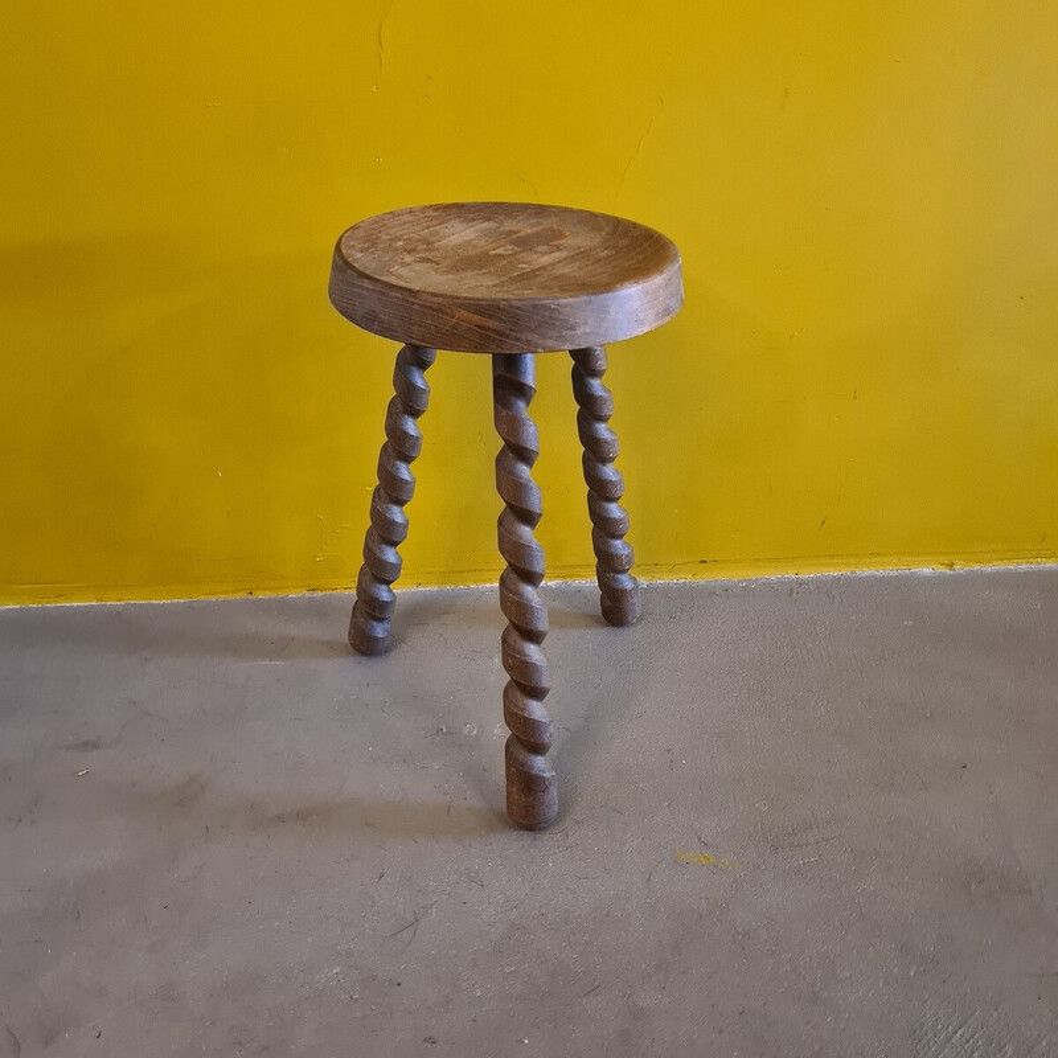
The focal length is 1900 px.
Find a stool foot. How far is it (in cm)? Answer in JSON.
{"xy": [520, 595], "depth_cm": 159.6}
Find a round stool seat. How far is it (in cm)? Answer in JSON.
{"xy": [504, 277], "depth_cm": 153.2}
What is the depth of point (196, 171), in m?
1.790
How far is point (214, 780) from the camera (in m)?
1.687
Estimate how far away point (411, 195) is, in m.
1.813
